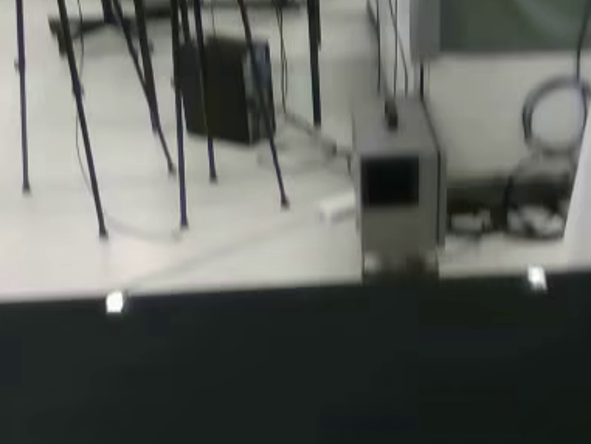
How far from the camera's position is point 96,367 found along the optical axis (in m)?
0.989

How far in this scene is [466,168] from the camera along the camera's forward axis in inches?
105.58

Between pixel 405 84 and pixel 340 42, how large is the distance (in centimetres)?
147.7

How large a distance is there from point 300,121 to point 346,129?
16.5 cm

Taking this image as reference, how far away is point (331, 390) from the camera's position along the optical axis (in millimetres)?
933

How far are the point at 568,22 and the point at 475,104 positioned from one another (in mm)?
348

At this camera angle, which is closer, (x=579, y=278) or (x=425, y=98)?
(x=579, y=278)

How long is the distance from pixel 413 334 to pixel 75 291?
1.586m

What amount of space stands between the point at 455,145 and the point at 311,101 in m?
0.917

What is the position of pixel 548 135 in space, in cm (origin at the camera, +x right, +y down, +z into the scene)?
(69.5, -23.7, 260.6)

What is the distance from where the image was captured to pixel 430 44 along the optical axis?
2.401 metres

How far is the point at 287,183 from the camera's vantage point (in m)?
2.942

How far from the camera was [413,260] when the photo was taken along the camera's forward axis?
233.9 centimetres

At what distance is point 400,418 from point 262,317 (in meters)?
0.230

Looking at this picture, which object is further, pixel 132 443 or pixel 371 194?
pixel 371 194

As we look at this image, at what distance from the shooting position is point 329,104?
11.442 feet

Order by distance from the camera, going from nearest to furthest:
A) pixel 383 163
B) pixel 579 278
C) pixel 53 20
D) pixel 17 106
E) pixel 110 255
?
pixel 579 278 → pixel 383 163 → pixel 110 255 → pixel 17 106 → pixel 53 20

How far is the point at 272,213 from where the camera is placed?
2.773m

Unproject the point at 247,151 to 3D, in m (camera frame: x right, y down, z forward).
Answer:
(-0.161, -0.237, 3.190)

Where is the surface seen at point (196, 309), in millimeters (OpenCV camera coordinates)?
(-113, 100, 1076)

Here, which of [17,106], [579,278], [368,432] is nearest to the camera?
[368,432]

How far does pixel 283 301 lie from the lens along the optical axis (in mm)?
1084

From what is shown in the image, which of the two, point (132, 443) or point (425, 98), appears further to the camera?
point (425, 98)
